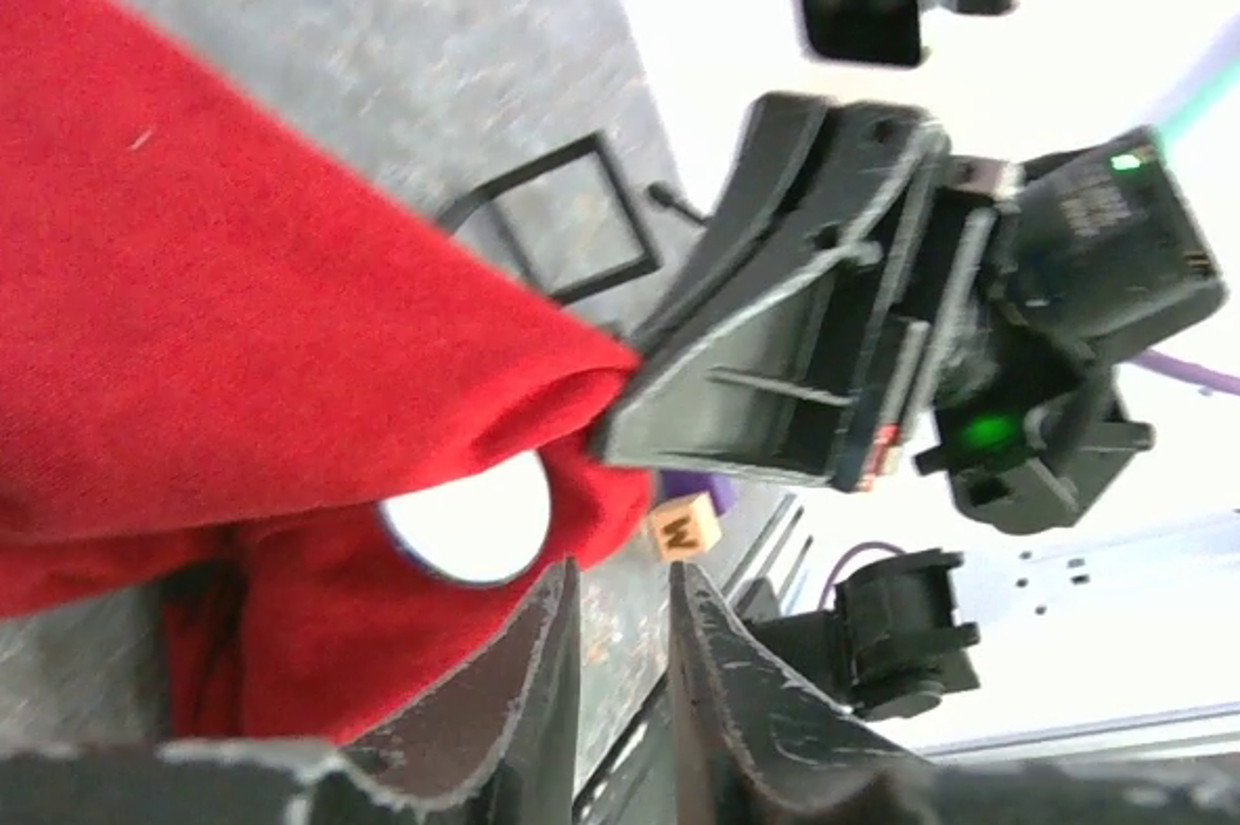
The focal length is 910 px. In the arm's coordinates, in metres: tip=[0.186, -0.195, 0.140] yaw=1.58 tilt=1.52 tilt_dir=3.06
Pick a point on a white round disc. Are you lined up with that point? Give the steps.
White round disc: at (470, 526)
Where the gripper would land if lowered straight down: (88, 711)
Offset right in the picture: about 0.006 m
Offset up in the picture: about 0.024 m
Picture right, in the arm's axes = (cos(yaw), sin(yaw)) = (cos(1.58), sin(1.58)) = (-0.009, 1.000)
Picture up, in the arm's axes = (-sin(yaw), cos(yaw)) = (-1.000, -0.009)
Move = offset right * picture right + offset up * picture up = 0.006 * (-0.009, 1.000) + 0.024 * (-1.000, -0.009) = (-0.024, 0.006) m
Goal = tip + move = (0.186, -0.195) + (-0.024, 0.006) = (0.162, -0.189) m
Length of the move = sqrt((-0.024)^2 + 0.006^2) = 0.025 m
Lined up (within 0.02 m)? 0.025 >= 0.02, so no
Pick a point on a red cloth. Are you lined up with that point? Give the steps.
Red cloth: at (114, 348)
Where the gripper would land if lowered straight down: (88, 711)
Offset right in the picture: about -0.052 m, ignoring height (the point only appears right of the landing spot because of the viewpoint)
Offset up in the picture: about 0.043 m
Picture right, in the arm's axes = (cos(yaw), sin(yaw)) = (cos(1.58), sin(1.58)) = (-0.009, 1.000)
Picture up, in the arm's axes = (-sin(yaw), cos(yaw)) = (-1.000, -0.009)
Move = offset right * picture right + offset up * picture up = -0.052 * (-0.009, 1.000) + 0.043 * (-1.000, -0.009) = (-0.043, -0.052) m
Goal = tip + move = (0.186, -0.195) + (-0.043, -0.052) = (0.143, -0.247) m
Length of the move = sqrt((-0.043)^2 + (-0.052)^2) = 0.067 m
Lined up (within 0.02 m)? 0.067 >= 0.02, so no
